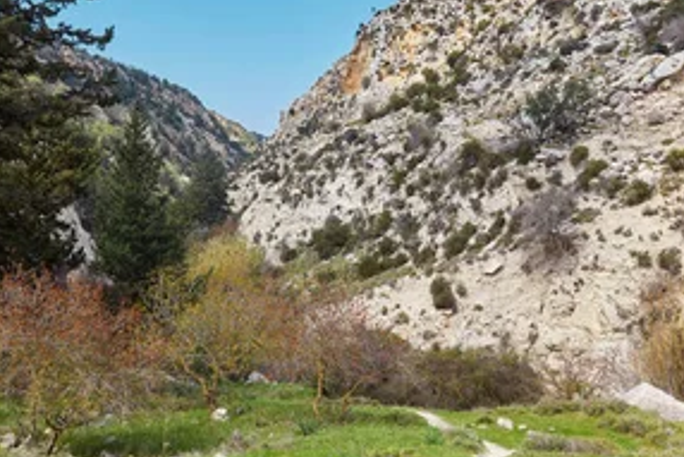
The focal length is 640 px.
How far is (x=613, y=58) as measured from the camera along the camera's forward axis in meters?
34.9

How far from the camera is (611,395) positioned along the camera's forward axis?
20.6 m

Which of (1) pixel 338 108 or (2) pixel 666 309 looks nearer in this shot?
(2) pixel 666 309

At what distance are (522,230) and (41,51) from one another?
20268 mm

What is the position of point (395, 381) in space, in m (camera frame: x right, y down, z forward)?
(1.89, 5.51, 23.01)

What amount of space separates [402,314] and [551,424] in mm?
11844

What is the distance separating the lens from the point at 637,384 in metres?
20.7

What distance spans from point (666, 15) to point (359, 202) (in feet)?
64.4

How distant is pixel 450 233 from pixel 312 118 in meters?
33.5

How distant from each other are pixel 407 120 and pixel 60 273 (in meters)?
27.2

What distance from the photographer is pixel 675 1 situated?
34.6m

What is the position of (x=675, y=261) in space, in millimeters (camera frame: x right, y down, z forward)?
(11609, 1189, 22902)

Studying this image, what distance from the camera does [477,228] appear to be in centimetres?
3110

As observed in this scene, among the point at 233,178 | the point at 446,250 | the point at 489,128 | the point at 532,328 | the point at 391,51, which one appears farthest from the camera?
the point at 233,178

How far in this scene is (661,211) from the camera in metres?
25.0

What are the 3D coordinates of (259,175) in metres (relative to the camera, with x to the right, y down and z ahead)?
(-7.08, -4.42, 53.84)

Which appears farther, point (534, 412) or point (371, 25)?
point (371, 25)

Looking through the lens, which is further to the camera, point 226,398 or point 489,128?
point 489,128

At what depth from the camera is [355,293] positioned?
3173cm

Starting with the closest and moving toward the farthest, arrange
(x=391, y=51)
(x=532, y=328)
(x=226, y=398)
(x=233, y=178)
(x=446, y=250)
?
(x=226, y=398) → (x=532, y=328) → (x=446, y=250) → (x=391, y=51) → (x=233, y=178)

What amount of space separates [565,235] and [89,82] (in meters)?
18.9

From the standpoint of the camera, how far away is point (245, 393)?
795 inches

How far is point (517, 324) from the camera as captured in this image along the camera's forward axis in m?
25.1
